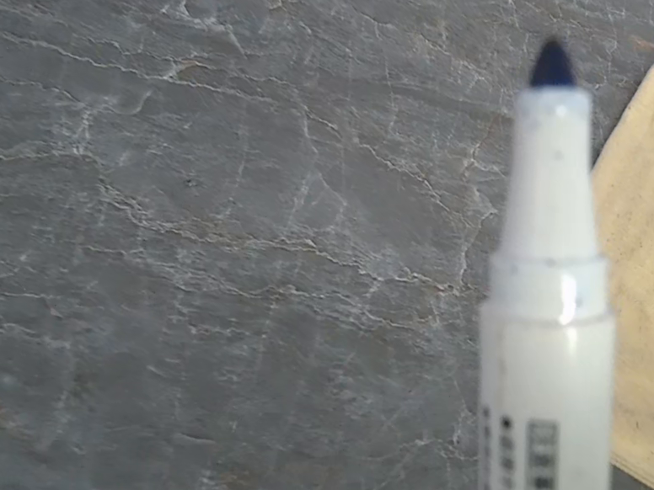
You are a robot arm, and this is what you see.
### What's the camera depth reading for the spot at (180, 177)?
249 mm or so.

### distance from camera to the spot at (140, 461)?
Estimated at 204 mm.

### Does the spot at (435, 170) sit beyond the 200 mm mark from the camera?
yes

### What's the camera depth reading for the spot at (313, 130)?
Somewhere near 262 mm.

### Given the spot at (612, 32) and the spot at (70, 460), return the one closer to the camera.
The spot at (70, 460) is closer.

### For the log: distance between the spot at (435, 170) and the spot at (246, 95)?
82 mm

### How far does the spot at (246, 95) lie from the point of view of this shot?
Roughly 267 mm from the viewpoint.

